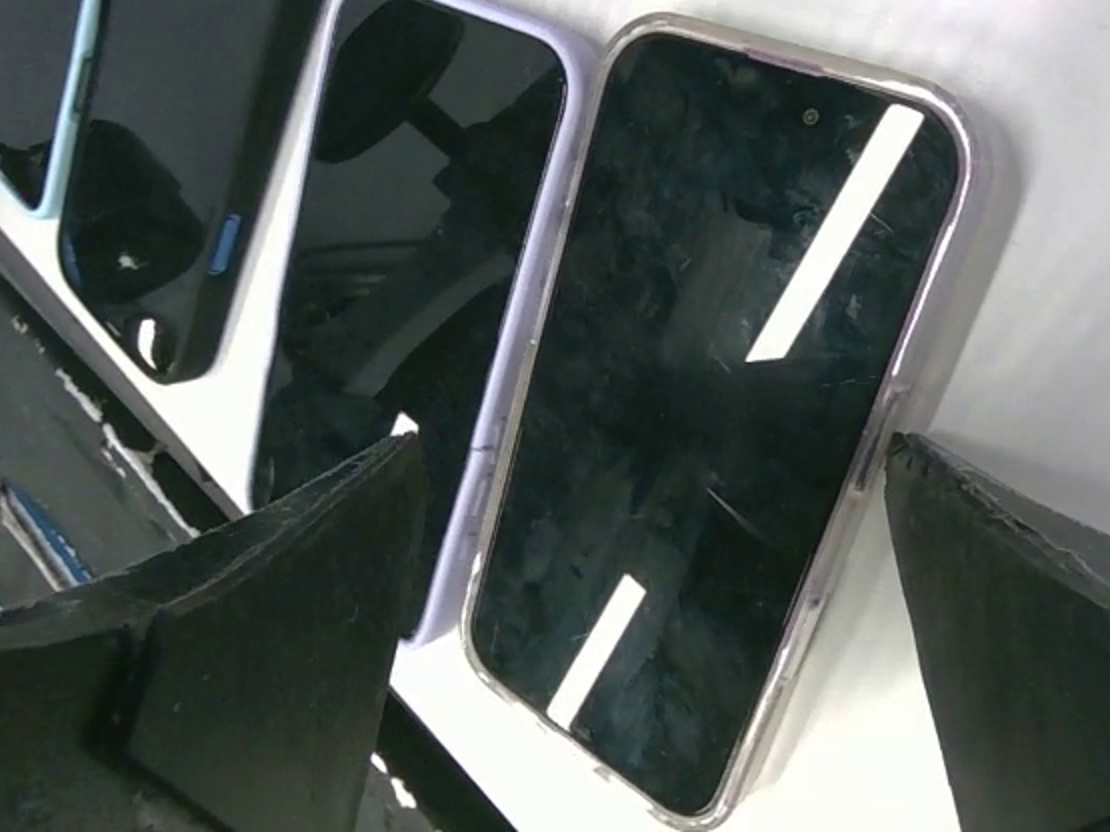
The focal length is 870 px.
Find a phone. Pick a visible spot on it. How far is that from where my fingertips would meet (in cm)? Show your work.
Where the fingertips would meet: pixel (654, 452), depth ≈ 15.0 cm
Phone: pixel (777, 163), depth ≈ 14.7 cm
Ahead = object depth - fingertip depth = 14.7 - 15.0 = -0.3 cm
Right of the fingertips ≈ 2.1 cm
Down from the fingertips ≈ -4.9 cm
Total distance = √(ahead² + right² + down²) = √((-0.3)² + 2.1² + (-4.9)²) = 5.3 cm
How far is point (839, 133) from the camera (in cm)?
14.1
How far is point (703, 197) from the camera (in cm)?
15.6
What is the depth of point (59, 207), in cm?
27.2
